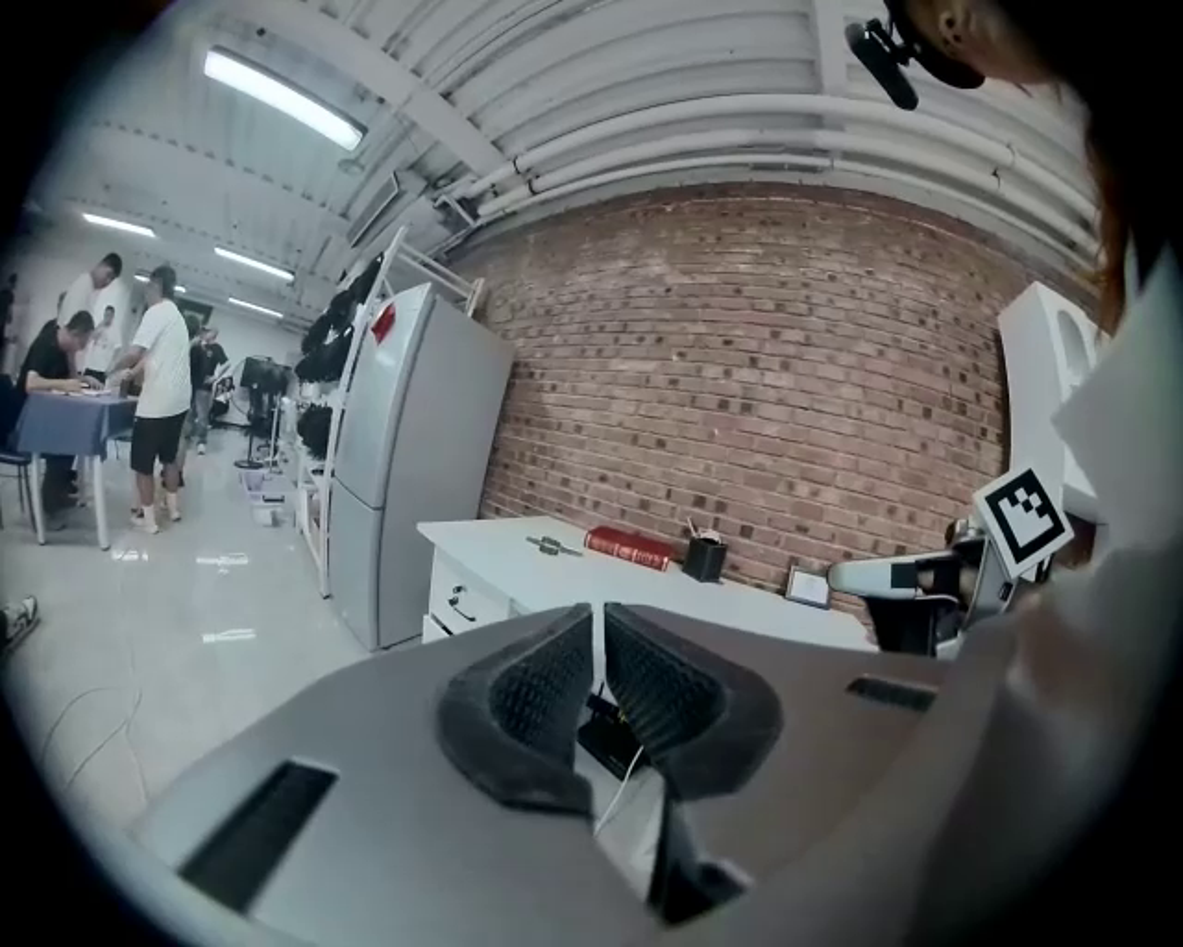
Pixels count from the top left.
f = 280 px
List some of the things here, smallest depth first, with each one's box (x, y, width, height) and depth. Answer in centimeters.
1. white desk: [418, 518, 458, 163], 54.9 cm
2. small photo frame: [786, 566, 44, 44], 69.3 cm
3. black pen holder: [682, 538, 46, 45], 75.9 cm
4. red book: [584, 525, 91, 47], 82.4 cm
5. gray refrigerator: [327, 285, 187, 366], 94.4 cm

